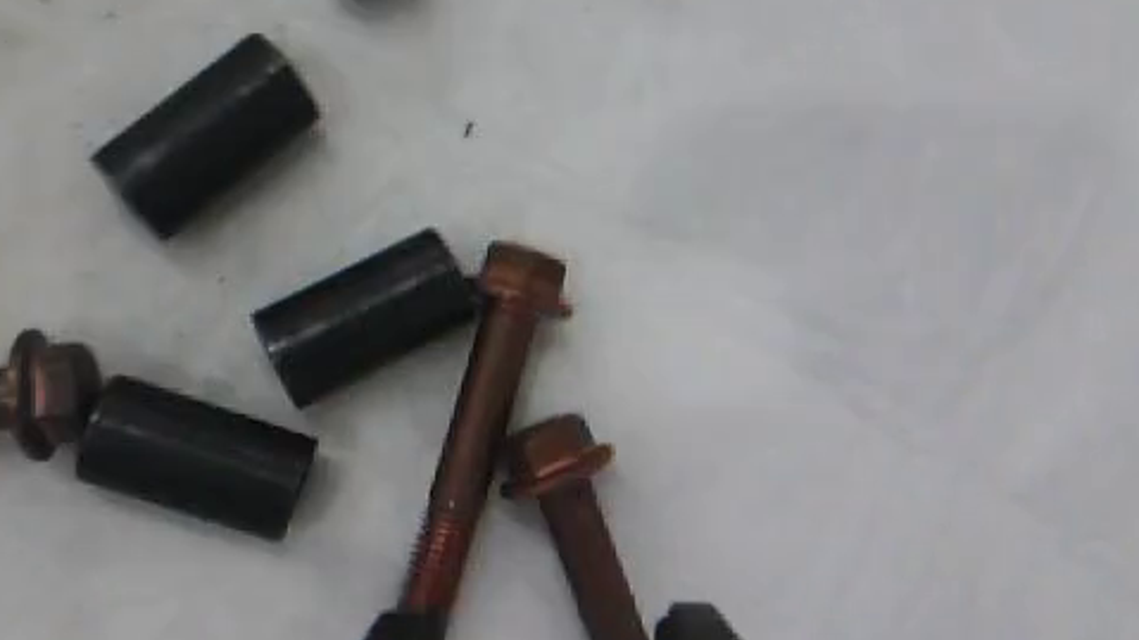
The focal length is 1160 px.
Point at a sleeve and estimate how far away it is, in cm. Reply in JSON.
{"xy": [362, 315], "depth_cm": 19.0}
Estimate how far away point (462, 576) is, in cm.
20.1
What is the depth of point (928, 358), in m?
0.22
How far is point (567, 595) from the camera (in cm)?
20.5
